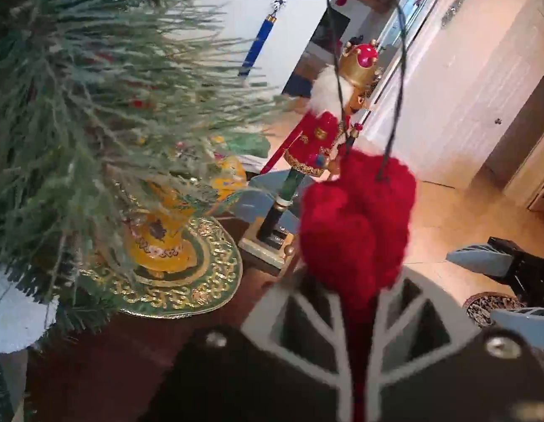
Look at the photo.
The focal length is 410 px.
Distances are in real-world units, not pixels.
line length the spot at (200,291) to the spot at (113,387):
15.8 centimeters.
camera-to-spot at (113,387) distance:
44.8 centimeters.
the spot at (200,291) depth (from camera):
56.5 centimeters.
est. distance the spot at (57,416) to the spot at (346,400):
41.4 centimeters.
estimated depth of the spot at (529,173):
475.5 centimeters.
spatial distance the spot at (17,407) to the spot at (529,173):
569.5 centimeters.
